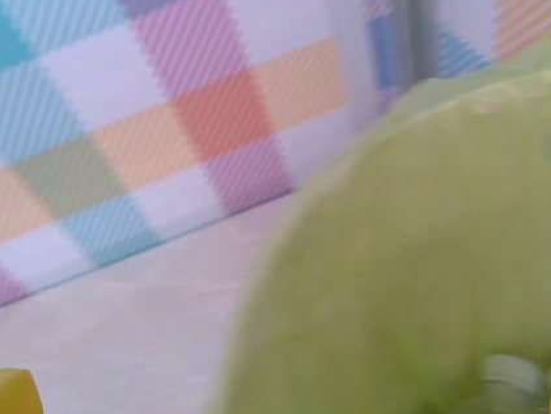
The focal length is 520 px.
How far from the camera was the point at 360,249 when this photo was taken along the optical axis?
217 mm

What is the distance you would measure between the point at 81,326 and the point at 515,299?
1.483 ft

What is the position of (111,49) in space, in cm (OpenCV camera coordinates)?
(-14.8, -14.3, 46.6)

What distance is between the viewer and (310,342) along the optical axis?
0.197 meters

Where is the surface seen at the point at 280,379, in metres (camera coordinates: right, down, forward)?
(0.002, 0.058, 0.175)

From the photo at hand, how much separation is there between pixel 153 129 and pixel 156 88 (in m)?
0.046

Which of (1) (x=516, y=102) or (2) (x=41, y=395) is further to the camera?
(2) (x=41, y=395)

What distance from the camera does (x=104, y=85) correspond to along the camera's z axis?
48.7cm

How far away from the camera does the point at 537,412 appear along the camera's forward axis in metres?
0.280

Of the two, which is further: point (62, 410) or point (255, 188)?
point (255, 188)

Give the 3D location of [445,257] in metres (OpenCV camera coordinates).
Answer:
(0.085, 0.025, 0.255)

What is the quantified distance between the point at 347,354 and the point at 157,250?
424 millimetres

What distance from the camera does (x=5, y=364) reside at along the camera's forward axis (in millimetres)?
561

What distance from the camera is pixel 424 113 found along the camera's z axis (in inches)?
7.96

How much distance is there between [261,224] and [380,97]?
199mm

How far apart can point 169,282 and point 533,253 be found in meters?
0.405

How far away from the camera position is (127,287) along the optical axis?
1.930 feet

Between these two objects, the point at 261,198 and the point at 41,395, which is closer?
the point at 41,395

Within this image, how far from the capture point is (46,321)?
1.927 feet

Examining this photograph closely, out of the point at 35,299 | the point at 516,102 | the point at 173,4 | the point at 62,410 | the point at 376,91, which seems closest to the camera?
the point at 516,102

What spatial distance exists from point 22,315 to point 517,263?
54.6 cm

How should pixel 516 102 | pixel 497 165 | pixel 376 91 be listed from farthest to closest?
pixel 376 91 → pixel 497 165 → pixel 516 102

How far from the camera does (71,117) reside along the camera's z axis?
0.499 m
